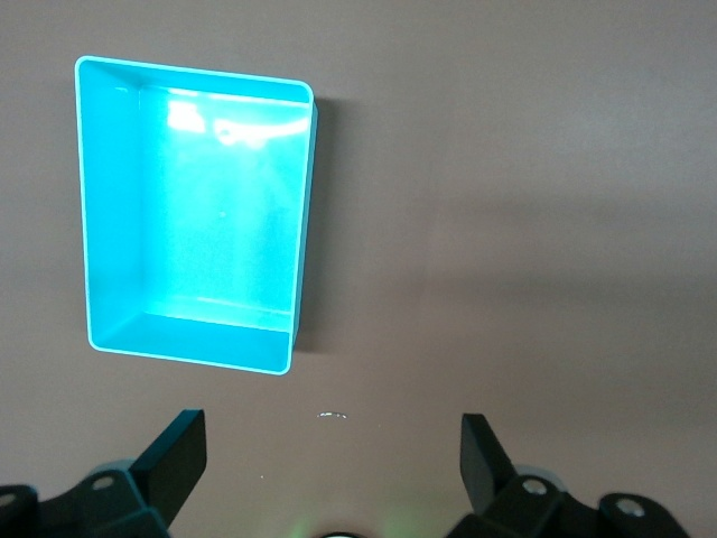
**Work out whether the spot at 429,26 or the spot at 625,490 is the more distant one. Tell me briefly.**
Farther: the spot at 625,490

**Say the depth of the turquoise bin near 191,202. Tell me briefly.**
About 22.0in.

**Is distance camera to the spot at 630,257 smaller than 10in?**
No

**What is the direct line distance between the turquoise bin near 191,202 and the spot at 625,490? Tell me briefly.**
approx 29.6in

